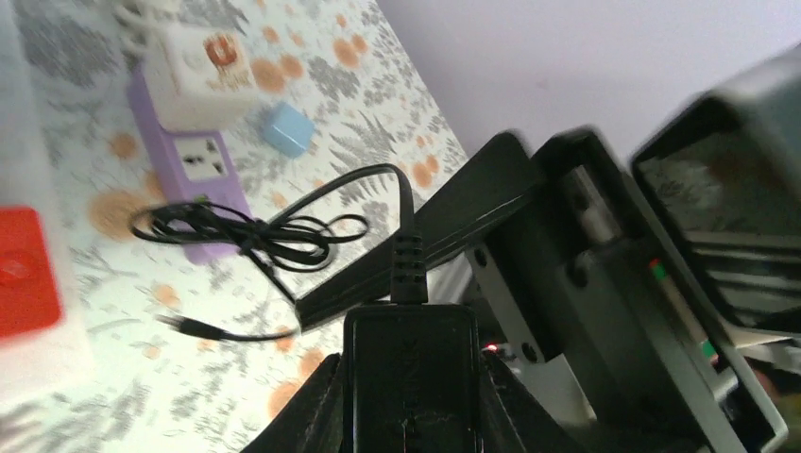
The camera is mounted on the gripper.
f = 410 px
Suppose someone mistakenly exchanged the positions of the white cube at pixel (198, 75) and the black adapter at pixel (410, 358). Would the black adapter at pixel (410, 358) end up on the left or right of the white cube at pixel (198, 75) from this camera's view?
Left.
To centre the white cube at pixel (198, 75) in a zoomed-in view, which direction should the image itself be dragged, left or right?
Right.
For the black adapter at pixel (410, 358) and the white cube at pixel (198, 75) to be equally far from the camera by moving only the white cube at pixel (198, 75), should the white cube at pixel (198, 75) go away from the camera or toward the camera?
Toward the camera.
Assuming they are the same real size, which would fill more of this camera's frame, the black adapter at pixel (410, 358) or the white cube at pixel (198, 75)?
The black adapter.
